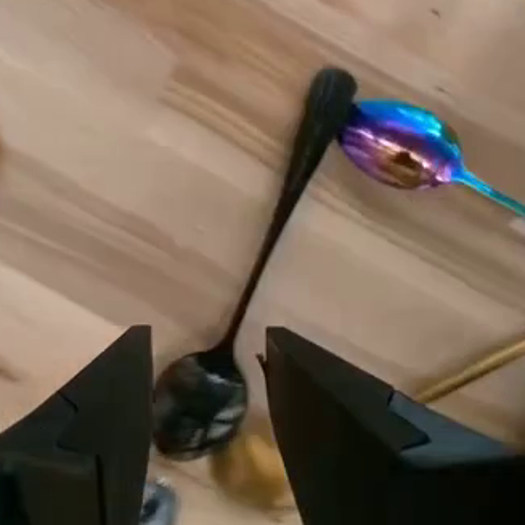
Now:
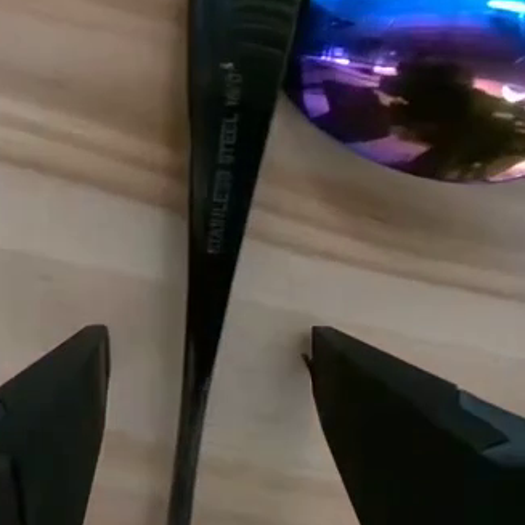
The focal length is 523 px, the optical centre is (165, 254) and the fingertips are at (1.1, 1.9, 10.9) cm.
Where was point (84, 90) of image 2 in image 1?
[259, 115]
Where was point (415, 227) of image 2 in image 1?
[375, 208]
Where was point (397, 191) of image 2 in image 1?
[371, 191]
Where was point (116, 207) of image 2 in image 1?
[256, 166]
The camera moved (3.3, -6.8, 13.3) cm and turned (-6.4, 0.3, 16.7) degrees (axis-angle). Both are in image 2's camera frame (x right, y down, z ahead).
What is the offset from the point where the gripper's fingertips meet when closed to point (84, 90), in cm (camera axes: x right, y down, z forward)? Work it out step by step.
In image 1: (259, 115)
Lens distortion: small
With the camera's turn undone = (259, 115) rotated by (6.4, -0.3, -16.7) degrees = (206, 29)
Shift in x = 206 − 84 = 122 px
Pixels from centre = 206 − 165 = 41 px
Depth = (focal length × move right − pixels from centre × move ahead) / shift = (523 × 3.3 − 41 × 13.3) / 122 = (1725.9 − 545.3) / 122 = 1180.6 / 122 = 9.7 cm
Right of the camera = (x − centre x) × depth / focal length = (84 − 165) × 9.7 / 523 = -1.5 cm
Down from the camera = (y − centre y) × depth / focal length = (90 − 254) × 9.7 / 523 = -3.0 cm
From the fingertips = (right, down, depth) − fingertips = (-1.5, -3.0, 9.7) − (1.1, 1.9, 10.9) = (-2.6, -4.9, -1.2) cm
Between the fingers? no
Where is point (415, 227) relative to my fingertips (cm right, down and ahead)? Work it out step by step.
In image 1: (375, 208)
Lens distortion: small
With the camera's turn undone = (375, 208) rotated by (6.4, -0.3, -16.7) degrees = (346, 90)
Shift in y = 90 − 227 = -137 px
Pixels from centre = 90 − 254 = -164 px
Depth = (focal length × move down − pixels from centre × move ahead) / shift = (523 × (-6.8) − (-164) × 13.3) / (-137) = (-3556.4 − (-2181.2)) / (-137) = -1375.2 / (-137) = 10.0 cm
Right of the camera = (x − centre x) × depth / focal length = (415 − 165) × 10.0 / 523 = 4.8 cm
Down from the camera = (y − centre y) × depth / focal length = (227 − 254) × 10.0 / 523 = -0.5 cm
From the fingertips = (right, down, depth) − fingertips = (4.8, -0.5, 10.0) − (1.1, 1.9, 10.9) = (3.7, -2.4, -0.9) cm
Between the fingers? no
